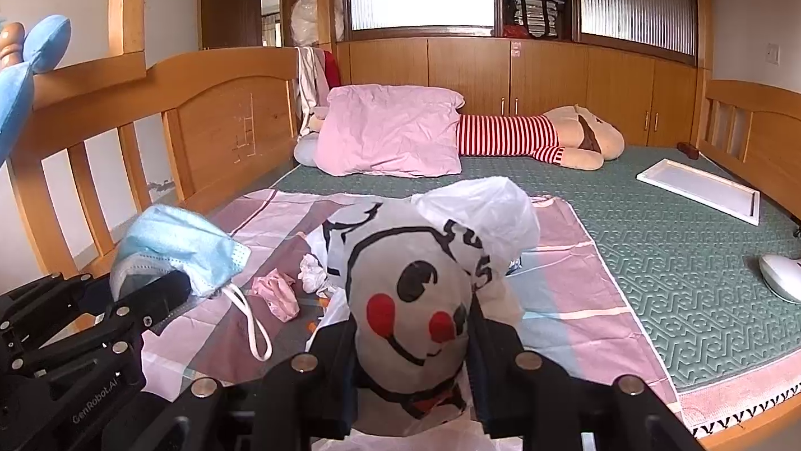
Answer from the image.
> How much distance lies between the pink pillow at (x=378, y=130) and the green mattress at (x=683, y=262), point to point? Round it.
Approx. 40 in.
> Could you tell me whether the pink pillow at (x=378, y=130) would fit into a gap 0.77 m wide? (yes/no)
Yes.
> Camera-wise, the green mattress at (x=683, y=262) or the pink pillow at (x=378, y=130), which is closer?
The green mattress.
